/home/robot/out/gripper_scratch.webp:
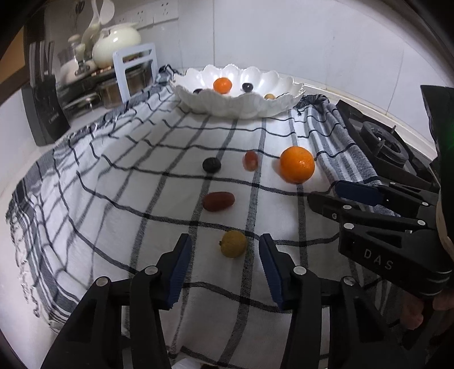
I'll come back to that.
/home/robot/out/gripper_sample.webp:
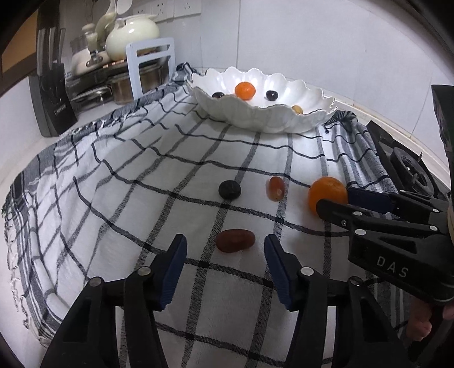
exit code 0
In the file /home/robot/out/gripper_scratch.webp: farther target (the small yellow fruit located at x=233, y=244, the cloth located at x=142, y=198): The cloth
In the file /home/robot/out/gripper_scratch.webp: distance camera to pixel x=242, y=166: 217 mm
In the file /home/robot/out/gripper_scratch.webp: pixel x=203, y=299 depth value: 119 mm
